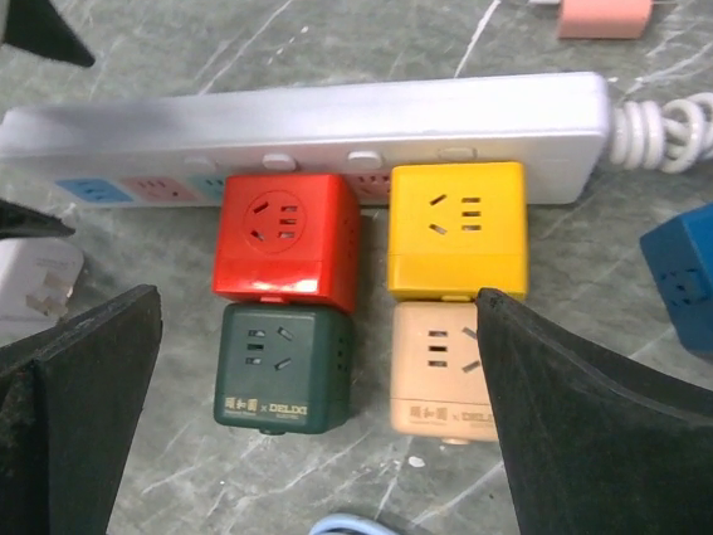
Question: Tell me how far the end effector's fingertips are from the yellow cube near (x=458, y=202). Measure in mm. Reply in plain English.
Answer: The distance from the fingertips to the yellow cube near (x=458, y=202) is 109 millimeters.

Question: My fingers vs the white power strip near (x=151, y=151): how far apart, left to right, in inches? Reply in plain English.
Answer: Seen from the wrist camera, the white power strip near (x=151, y=151) is offset from the fingertips by 3.3 inches to the left.

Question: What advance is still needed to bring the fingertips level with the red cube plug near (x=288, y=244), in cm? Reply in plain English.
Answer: In the gripper's forward direction, the gap from the tips to the red cube plug near (x=288, y=244) measures 7.6 centimeters.

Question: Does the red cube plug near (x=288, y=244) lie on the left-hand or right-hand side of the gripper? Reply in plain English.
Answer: Relative to my fingers, the red cube plug near (x=288, y=244) is on my left.

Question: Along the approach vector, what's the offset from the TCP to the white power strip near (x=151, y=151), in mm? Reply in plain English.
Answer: Depth-wise, along the approach, the white power strip near (x=151, y=151) lies in front of the fingers by 117 millimeters.

